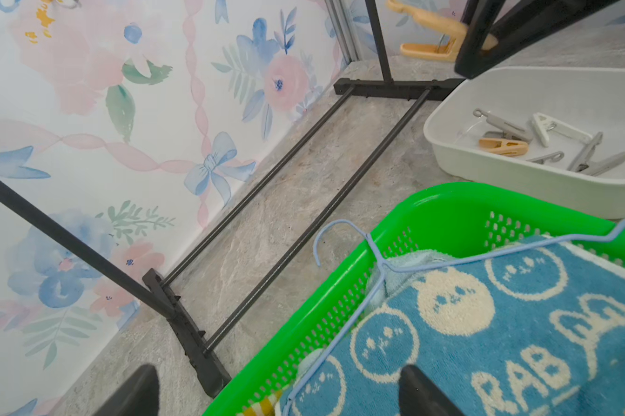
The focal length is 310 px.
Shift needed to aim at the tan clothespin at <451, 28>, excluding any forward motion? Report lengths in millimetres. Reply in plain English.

Shift it 106mm right and 89mm up.

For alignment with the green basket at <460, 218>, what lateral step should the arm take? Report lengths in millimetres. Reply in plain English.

Around 175mm right.

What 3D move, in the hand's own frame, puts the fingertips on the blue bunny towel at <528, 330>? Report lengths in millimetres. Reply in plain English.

The gripper should go 156mm right, 72mm down and 80mm forward.

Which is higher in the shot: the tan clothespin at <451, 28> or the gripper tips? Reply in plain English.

In the shot, the tan clothespin at <451, 28> appears higher than the gripper tips.

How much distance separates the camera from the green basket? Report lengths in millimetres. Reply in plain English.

The camera is 312mm from the green basket.

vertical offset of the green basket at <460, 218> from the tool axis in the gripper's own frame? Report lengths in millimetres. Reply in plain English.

The up/down offset of the green basket at <460, 218> from the tool axis, in the end effector's frame, is 69mm down.

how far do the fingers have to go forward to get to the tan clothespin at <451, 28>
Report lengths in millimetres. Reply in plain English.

Approximately 161mm.

